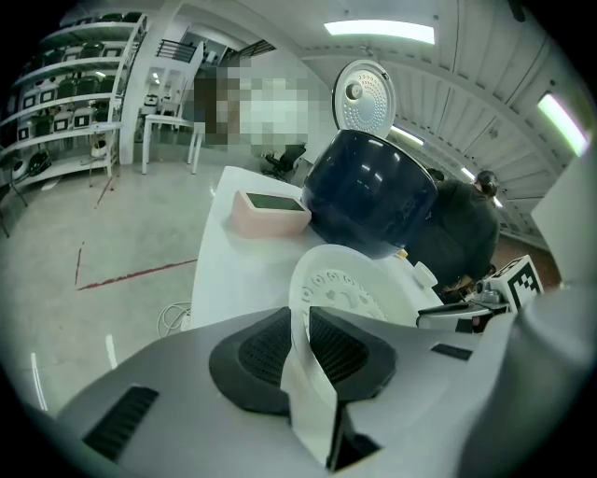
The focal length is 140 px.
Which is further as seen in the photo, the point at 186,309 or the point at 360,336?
the point at 186,309

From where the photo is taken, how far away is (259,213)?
18.9 centimetres

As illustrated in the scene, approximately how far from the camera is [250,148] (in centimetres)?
336.0

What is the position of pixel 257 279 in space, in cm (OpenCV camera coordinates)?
(-5.0, 4.9, 16.1)

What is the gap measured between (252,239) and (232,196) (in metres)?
0.132

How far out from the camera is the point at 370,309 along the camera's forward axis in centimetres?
16.7

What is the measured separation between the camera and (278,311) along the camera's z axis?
0.096 meters

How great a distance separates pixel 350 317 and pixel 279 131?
448.7cm

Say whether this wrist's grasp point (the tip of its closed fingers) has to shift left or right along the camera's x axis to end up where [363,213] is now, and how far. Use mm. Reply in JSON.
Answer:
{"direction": "right", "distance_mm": 95}

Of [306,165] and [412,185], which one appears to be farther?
[306,165]

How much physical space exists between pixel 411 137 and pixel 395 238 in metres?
3.696

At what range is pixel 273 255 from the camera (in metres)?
0.204

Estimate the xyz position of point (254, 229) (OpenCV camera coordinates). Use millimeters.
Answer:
(-67, -14, 201)

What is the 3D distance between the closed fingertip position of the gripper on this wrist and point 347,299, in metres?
0.075

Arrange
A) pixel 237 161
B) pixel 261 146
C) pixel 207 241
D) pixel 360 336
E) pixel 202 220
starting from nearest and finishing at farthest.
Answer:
pixel 360 336, pixel 207 241, pixel 202 220, pixel 237 161, pixel 261 146

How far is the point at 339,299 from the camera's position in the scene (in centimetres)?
15.5

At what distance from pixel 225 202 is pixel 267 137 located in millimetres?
4364

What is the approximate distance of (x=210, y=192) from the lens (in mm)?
1592

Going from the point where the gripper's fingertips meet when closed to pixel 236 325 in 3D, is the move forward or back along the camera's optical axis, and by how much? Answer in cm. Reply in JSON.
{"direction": "back", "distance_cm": 3.7}

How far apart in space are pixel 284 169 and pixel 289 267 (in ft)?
10.426

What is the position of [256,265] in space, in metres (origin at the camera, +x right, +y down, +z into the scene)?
(-0.055, 0.035, 0.176)

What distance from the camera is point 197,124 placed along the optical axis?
4.285 feet

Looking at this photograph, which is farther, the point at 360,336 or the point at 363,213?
the point at 363,213

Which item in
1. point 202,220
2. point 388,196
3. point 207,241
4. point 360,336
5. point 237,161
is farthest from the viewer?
point 237,161

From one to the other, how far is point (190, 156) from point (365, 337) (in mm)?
2939

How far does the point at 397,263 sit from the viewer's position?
1.395 ft

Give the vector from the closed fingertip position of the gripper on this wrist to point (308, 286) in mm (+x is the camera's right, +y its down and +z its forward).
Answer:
(1, -4, 32)
